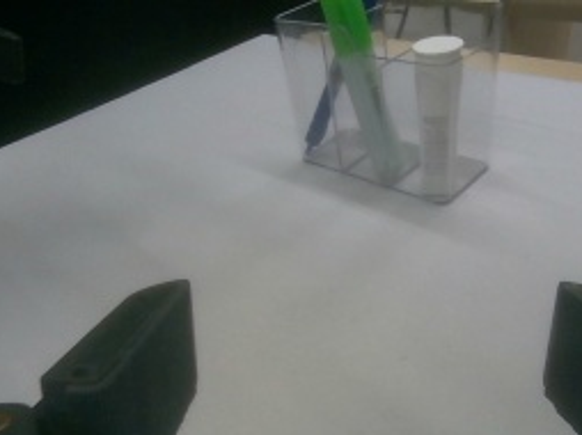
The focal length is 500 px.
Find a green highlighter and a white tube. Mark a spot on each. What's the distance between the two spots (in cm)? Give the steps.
Green highlighter: at (351, 30), depth: about 28.3 cm
White tube: at (438, 49), depth: about 25.9 cm
Difference in the image plane: about 4.9 cm
Depth difference = 28.3 - 25.9 = 2.4 cm
Straight-line distance = sqrt(difference in the image plane^2 + depth difference^2) = sqrt(4.9^2 + 2.4^2) = 5.5 cm
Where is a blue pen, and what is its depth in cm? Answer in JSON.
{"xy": [324, 108], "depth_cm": 32.8}
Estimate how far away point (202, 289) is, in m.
0.281
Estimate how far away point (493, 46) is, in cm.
27.3
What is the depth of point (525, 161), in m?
0.335
